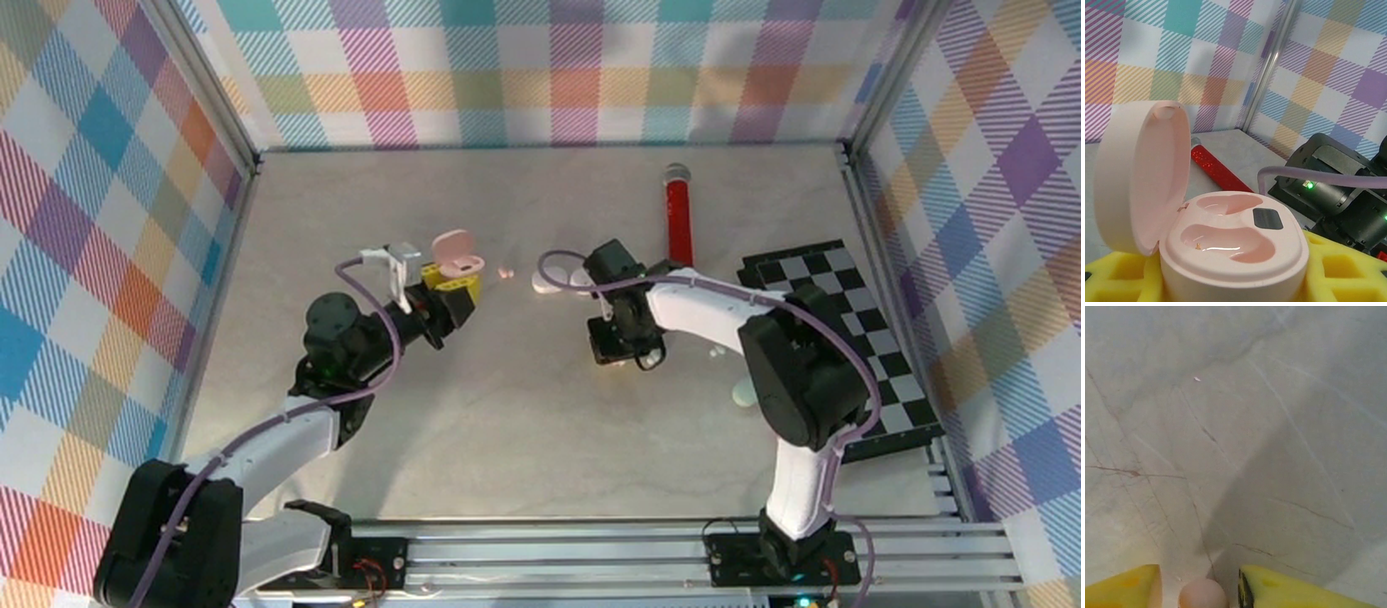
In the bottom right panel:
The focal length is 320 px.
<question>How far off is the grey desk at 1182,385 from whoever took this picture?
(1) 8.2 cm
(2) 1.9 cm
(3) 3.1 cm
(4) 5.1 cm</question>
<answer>(1)</answer>
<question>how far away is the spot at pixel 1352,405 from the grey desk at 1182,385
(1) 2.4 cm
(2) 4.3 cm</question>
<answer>(2)</answer>
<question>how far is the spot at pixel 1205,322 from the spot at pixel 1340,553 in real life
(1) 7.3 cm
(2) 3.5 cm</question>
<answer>(1)</answer>
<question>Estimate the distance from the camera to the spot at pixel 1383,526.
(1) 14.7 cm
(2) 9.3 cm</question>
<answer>(2)</answer>
